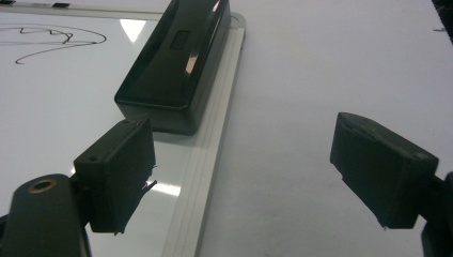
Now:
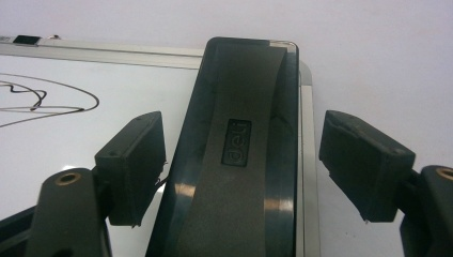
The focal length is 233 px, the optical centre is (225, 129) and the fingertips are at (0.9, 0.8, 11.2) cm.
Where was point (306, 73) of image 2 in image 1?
[241, 20]
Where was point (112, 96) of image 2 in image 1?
[115, 36]
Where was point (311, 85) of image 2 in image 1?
[244, 27]
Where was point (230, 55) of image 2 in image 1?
[185, 1]
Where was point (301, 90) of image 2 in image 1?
[237, 31]
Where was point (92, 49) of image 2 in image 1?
[103, 10]
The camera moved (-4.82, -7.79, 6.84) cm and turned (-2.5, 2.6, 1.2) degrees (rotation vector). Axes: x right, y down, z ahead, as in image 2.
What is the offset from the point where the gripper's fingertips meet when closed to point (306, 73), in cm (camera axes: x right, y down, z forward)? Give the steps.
In image 1: (241, 20)
Lens distortion: small
With the camera's turn undone = (241, 20) rotated by (2.5, -2.6, -1.2) degrees = (228, 7)
Shift in x = 228 - 306 = -78 px
Pixels from centre = 228 - 225 = 3 px
Depth = (focal length * move right - pixels from centre * move ahead) / shift = (233 * (-4.82) - 3 * 6.84) / (-78) = (-1123.06 - 20.52) / (-78) = -1143.58 / (-78) = 14.7 cm
Right of the camera = (x - centre x) * depth / focal length = (306 - 225) * 14.7 / 233 = 5.1 cm
Down from the camera = (y - centre y) * depth / focal length = (73 - 129) * 14.7 / 233 = -3.5 cm
From the fingertips = (right, down, depth) - fingertips = (5.1, -3.5, 14.7) - (0.9, 0.8, 11.2) = (4.2, -4.3, 3.5) cm
Between the fingers? no
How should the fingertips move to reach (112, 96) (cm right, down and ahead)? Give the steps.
In image 1: (115, 36)
Lens distortion: small
With the camera's turn undone = (115, 36) rotated by (2.5, -2.6, -1.2) degrees = (97, 24)
Shift in y = 24 - 96 = -72 px
Pixels from centre = 24 - 129 = -105 px
Depth = (focal length * move down - pixels from centre * move ahead) / shift = (233 * (-7.79) - (-105) * 6.84) / (-72) = (-1815.07 - (-718.2)) / (-72) = -1096.87 / (-72) = 15.2 cm
Right of the camera = (x - centre x) * depth / focal length = (112 - 225) * 15.2 / 233 = -7.4 cm
Down from the camera = (y - centre y) * depth / focal length = (96 - 129) * 15.2 / 233 = -2.2 cm
From the fingertips = (right, down, depth) - fingertips = (-7.4, -2.2, 15.2) - (0.9, 0.8, 11.2) = (-8.3, -3.0, 4.0) cm
Between the fingers? no
